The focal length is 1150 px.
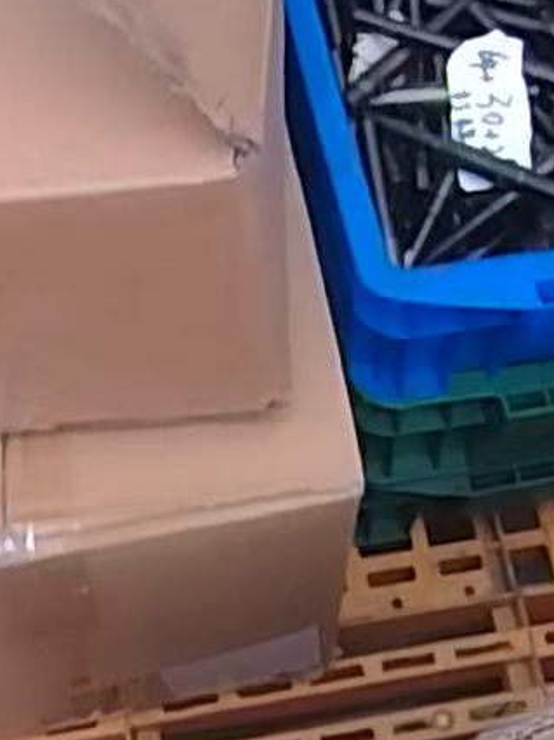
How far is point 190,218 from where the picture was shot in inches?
16.50

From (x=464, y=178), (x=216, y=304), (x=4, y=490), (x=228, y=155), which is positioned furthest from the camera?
(x=464, y=178)

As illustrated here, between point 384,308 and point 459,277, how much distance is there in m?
0.04

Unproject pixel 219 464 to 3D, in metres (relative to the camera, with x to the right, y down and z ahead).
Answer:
(-0.027, 0.045, 0.548)

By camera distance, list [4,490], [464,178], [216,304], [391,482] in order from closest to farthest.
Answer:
[216,304] → [4,490] → [464,178] → [391,482]

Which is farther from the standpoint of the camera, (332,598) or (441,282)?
(332,598)

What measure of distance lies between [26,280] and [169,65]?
4.73 inches

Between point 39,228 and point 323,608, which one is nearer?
point 39,228

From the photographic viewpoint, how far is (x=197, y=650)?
70.0 centimetres

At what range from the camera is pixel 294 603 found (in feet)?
2.18

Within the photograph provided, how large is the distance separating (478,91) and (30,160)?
0.34 metres

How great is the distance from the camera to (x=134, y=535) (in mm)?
538

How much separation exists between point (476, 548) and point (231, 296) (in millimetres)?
467

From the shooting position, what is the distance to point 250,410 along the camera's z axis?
0.54 meters

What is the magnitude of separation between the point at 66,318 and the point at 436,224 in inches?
10.97

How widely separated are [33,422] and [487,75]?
326 millimetres

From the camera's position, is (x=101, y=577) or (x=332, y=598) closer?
(x=101, y=577)

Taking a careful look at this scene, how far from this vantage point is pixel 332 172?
0.61 m

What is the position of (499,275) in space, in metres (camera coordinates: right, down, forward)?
(0.112, -0.048, 0.569)

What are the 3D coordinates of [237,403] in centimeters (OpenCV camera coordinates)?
(-1.8, 1.6, 54.0)

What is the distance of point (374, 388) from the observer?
65.9cm

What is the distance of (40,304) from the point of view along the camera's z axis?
45.8 centimetres

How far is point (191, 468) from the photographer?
0.55 meters
